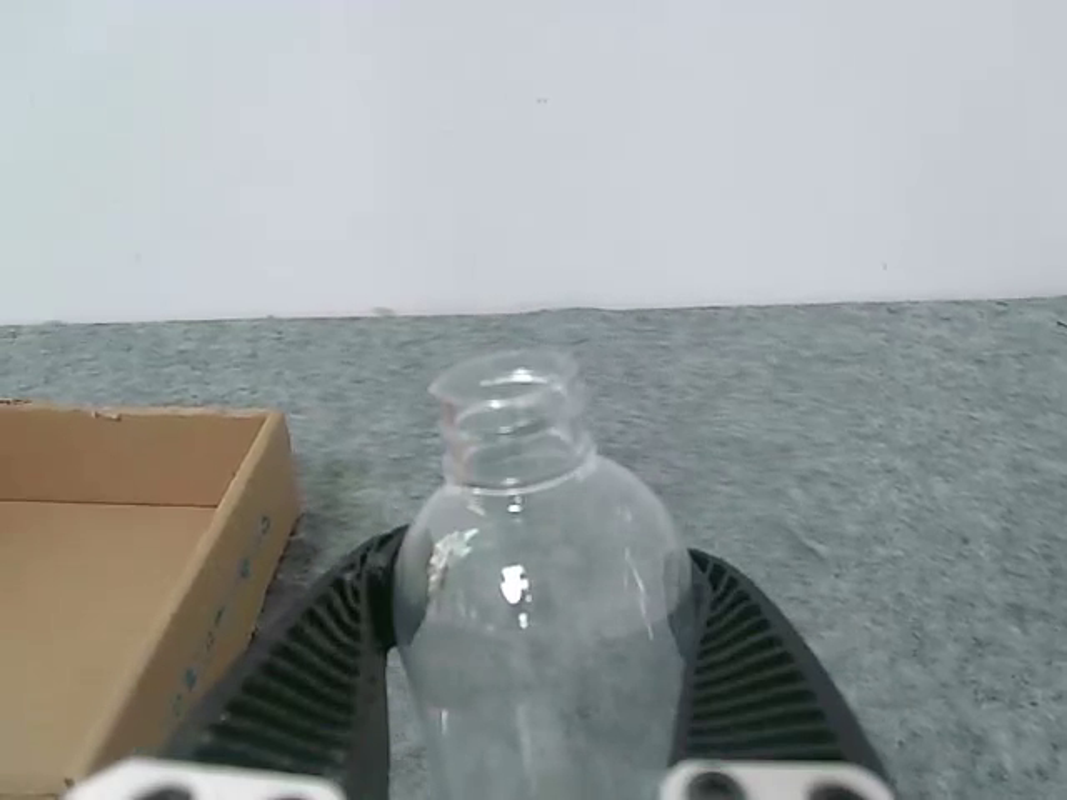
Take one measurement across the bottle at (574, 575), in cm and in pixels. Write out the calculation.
Real size ≈ 4.6 cm
Opposite edges: (395, 575), (689, 575)
Size in the image = 689 - 395 = 294 px
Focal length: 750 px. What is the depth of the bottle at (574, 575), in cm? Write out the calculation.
Distance = focal length × real size / size in the image = 750 × 4.6 / 294 = 11.7 cm
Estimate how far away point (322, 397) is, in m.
0.402
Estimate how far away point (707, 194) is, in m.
0.462
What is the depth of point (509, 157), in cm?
44.1
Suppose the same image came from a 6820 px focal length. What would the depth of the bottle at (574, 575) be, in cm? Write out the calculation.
Distance = focal length × real size / size in the image = 6820 × 4.6 / 294 = 106.7 cm
